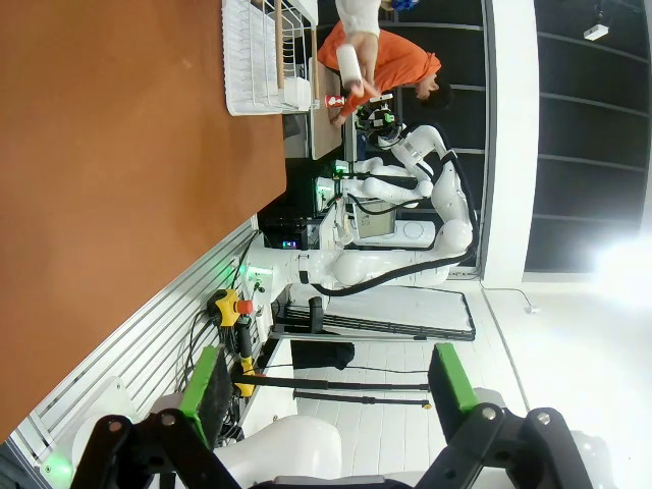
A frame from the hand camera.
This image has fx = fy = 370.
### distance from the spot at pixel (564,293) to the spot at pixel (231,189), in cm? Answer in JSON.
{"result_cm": 476.8}

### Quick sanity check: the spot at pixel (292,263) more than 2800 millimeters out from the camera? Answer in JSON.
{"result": false}

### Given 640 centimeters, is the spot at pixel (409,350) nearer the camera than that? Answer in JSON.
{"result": true}

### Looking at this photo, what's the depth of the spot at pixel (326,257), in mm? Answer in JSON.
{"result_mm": 1138}

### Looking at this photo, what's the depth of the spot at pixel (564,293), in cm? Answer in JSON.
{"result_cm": 413.6}

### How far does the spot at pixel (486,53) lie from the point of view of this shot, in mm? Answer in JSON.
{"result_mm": 3551}

